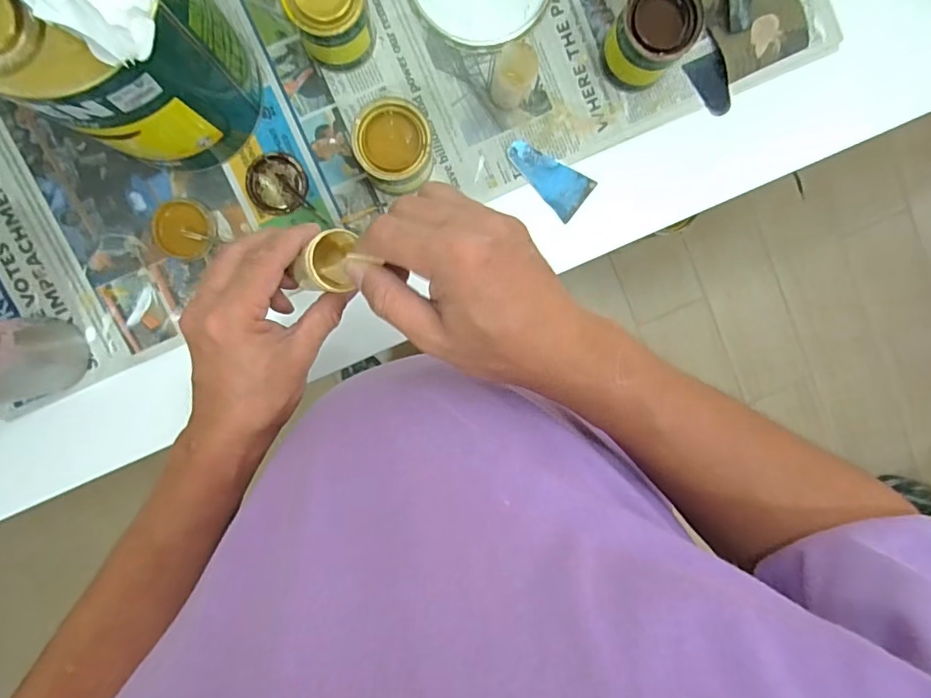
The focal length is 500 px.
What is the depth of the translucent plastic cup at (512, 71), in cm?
48.5
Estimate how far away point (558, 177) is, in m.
0.536
